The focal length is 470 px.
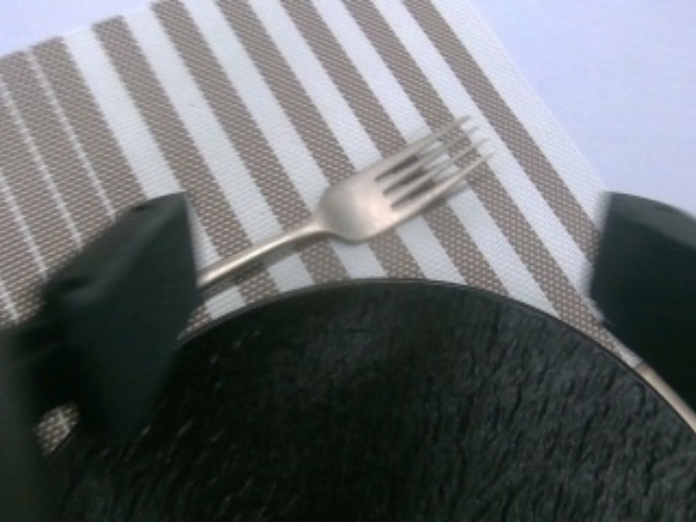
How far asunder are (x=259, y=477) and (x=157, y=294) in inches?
2.78

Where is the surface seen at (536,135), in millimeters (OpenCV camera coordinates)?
(74, -49, 182)

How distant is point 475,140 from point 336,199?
0.060 meters

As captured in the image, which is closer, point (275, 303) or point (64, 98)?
point (275, 303)

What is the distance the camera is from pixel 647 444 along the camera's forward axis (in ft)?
0.426

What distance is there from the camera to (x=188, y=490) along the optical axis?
0.399ft

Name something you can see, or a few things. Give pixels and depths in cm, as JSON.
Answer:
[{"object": "silver fork", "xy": [383, 196], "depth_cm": 16.8}]

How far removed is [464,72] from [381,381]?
0.420 ft

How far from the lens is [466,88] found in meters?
0.185

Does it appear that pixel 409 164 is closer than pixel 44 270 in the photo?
No

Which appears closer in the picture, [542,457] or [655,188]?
[542,457]

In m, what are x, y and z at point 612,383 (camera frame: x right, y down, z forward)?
(0.076, 0.035, 0.132)

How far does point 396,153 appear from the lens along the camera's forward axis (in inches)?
6.85

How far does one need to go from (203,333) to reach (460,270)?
0.088 meters

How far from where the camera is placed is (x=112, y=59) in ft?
0.569

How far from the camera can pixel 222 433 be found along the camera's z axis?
4.91 inches

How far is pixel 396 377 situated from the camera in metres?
0.132

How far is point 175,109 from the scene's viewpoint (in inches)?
6.71
